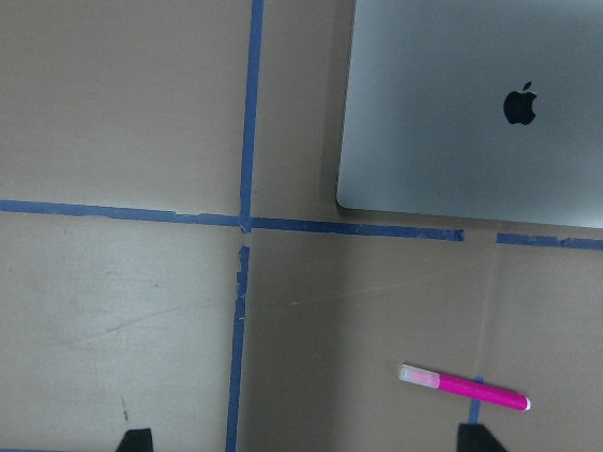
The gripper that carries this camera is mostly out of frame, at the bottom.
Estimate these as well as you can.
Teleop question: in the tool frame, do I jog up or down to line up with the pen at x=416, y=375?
down
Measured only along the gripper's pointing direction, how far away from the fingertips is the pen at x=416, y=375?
31.3 cm
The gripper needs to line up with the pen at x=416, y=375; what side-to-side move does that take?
right by 13.3 cm
